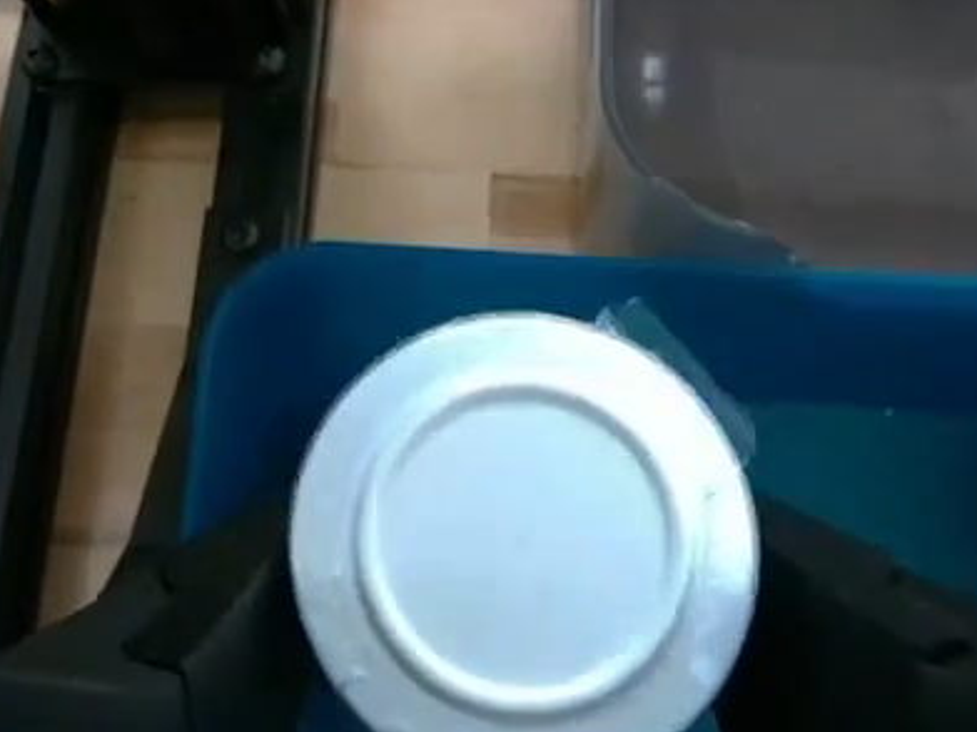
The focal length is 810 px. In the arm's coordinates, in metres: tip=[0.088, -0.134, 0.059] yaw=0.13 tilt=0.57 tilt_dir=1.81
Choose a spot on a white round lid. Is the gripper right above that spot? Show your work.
White round lid: at (524, 544)
Where the gripper would land: (498, 494)
Offset right in the picture: about 0.002 m
Offset up in the picture: about -0.005 m
Picture right, in the arm's axes = (cos(yaw), sin(yaw)) = (cos(0.13), sin(0.13)) = (0.992, 0.130)
Picture up, in the arm's axes = (-sin(yaw), cos(yaw)) = (-0.130, 0.992)
Move = offset right * picture right + offset up * picture up = 0.002 * (0.992, 0.130) + (-0.005) * (-0.130, 0.992) = (0.003, -0.005) m
New position = tip + move = (0.088, -0.134) + (0.003, -0.005) = (0.091, -0.139) m
Length of the move = sqrt(0.003^2 + (-0.005)^2) = 0.006 m
Lined up (within 0.02 m)? 0.006 < 0.02, so yes
